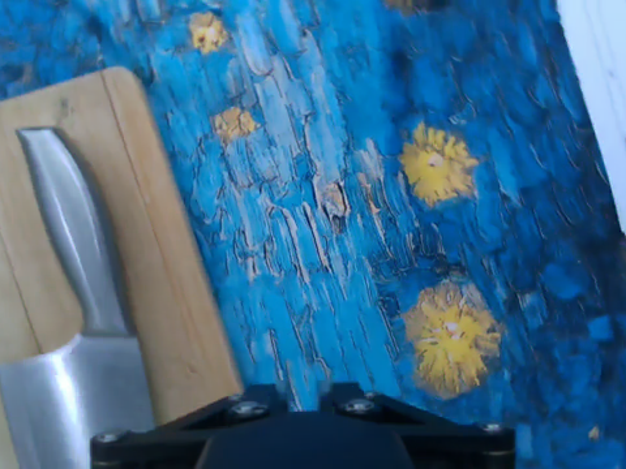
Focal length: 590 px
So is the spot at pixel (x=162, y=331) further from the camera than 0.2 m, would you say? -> Yes
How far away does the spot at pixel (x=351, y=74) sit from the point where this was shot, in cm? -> The camera is separated from the spot at pixel (x=351, y=74) by 34.0 cm.
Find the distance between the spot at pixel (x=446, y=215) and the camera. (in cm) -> The camera sees the spot at pixel (x=446, y=215) at a depth of 34.7 cm.
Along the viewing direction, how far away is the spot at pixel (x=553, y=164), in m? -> The estimated depth of the spot at pixel (x=553, y=164) from the camera is 0.347 m.
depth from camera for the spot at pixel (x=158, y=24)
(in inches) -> The distance from the camera to the spot at pixel (x=158, y=24) is 13.2 in.
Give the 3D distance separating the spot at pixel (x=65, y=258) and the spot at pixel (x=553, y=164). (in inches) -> Measured point to point, the spot at pixel (x=65, y=258) and the spot at pixel (x=553, y=164) are 11.0 in apart.
